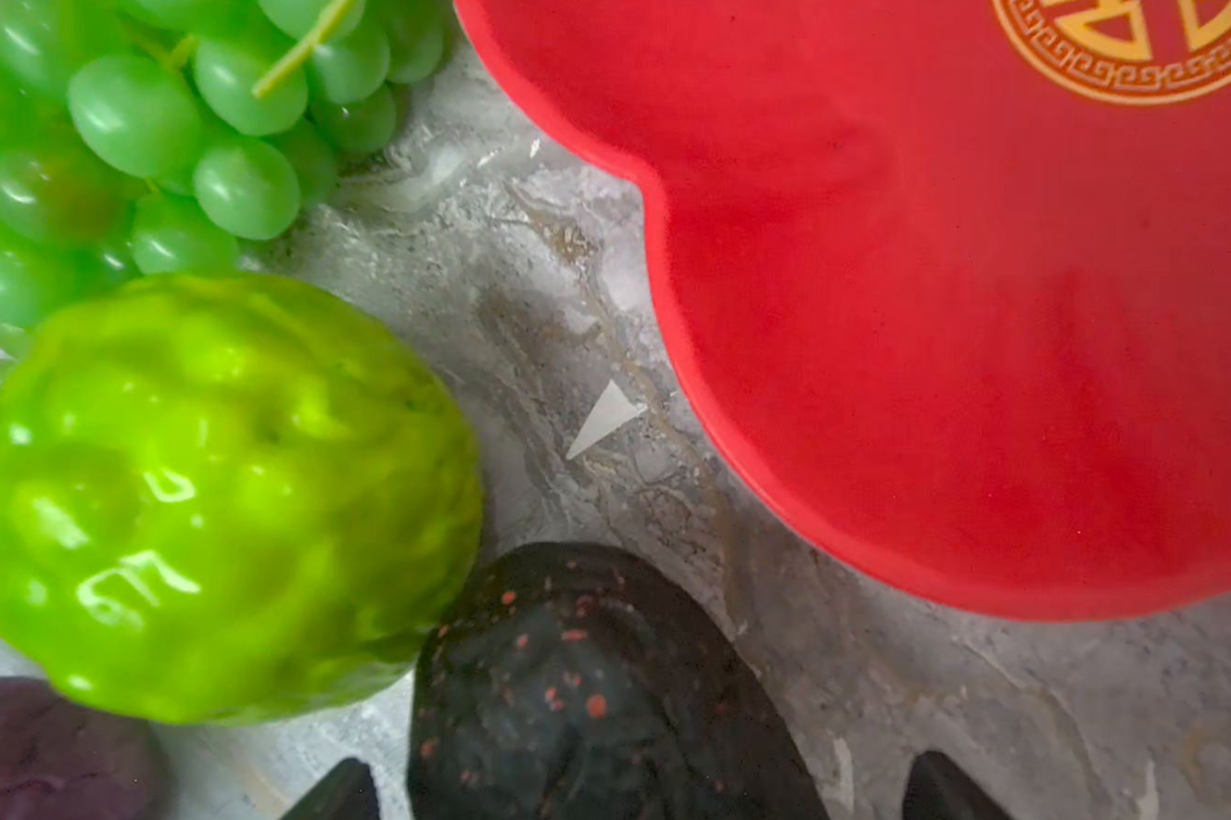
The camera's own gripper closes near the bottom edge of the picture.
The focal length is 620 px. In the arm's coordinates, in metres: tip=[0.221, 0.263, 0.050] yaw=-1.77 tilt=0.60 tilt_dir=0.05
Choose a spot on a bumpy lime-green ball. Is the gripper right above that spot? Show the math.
Bumpy lime-green ball: pixel (218, 513)
Where the gripper would land: (658, 710)
Gap right in the picture ≈ -0.047 m
Gap up in the picture ≈ 0.040 m
Picture right, in the arm's axes = (cos(yaw), sin(yaw)) = (cos(-1.77), sin(-1.77)) = (-0.198, -0.980)
Picture up, in the arm's axes = (-sin(yaw), cos(yaw)) = (0.980, -0.198)
Move = gap right × picture right + gap up × picture up = -0.047 × (-0.198, -0.980) + 0.040 × (0.980, -0.198) = (0.049, 0.038) m
Goal = tip + move = (0.221, 0.263) + (0.049, 0.038) = (0.270, 0.301) m
Length of the move = √(0.049² + 0.038²) = 0.062 m
Lined up (within 0.02 m)? 0.062 ≥ 0.02, so no
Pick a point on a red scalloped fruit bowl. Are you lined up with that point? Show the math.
Red scalloped fruit bowl: pixel (1101, 182)
Where the gripper would land: (658, 710)
Gap right in the picture ≈ 0.090 m
Gap up in the picture ≈ 0.100 m
Picture right, in the arm's axes = (cos(yaw), sin(yaw)) = (cos(-1.77), sin(-1.77)) = (-0.198, -0.980)
Picture up, in the arm's axes = (-sin(yaw), cos(yaw)) = (0.980, -0.198)
Move = gap right × picture right + gap up × picture up = 0.090 × (-0.198, -0.980) + 0.100 × (0.980, -0.198) = (0.080, -0.108) m
Goal = tip + move = (0.221, 0.263) + (0.080, -0.108) = (0.301, 0.155) m
Length of the move = √(0.080² + (-0.108)²) = 0.134 m
Lined up (within 0.02 m)? 0.134 ≥ 0.02, so no
